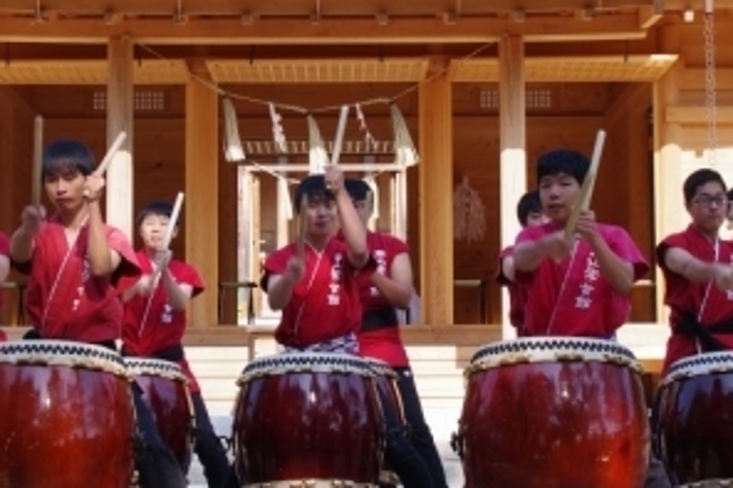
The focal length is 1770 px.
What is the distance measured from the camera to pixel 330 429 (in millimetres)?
6349

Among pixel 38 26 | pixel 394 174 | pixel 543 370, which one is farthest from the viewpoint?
pixel 394 174

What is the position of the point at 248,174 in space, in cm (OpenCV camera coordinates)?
(-105, -62, 1578)

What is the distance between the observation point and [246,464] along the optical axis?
6497mm

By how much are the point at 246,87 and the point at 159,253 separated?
1033cm

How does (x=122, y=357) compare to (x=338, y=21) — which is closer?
(x=122, y=357)

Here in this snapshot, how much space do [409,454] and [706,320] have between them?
1250 mm

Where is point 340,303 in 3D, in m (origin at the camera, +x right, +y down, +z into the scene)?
(-0.10, 0.23, 6.82)

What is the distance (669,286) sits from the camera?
22.1 feet

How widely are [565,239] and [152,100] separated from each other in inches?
493

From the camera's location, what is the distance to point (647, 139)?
16.7 metres

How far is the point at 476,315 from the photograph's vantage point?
60.2ft

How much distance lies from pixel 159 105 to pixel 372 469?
467 inches

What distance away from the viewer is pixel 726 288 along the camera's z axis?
6359 mm

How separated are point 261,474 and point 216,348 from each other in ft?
24.1

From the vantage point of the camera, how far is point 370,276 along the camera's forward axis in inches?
270

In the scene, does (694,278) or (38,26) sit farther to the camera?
(38,26)

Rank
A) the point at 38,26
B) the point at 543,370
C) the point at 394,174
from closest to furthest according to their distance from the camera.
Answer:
the point at 543,370 → the point at 38,26 → the point at 394,174

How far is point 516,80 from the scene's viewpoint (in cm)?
1331

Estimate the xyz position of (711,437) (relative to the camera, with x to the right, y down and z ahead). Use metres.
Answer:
(1.21, 0.67, 6.25)

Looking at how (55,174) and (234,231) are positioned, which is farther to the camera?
(234,231)

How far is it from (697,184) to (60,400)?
2567mm

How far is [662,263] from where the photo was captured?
649 centimetres
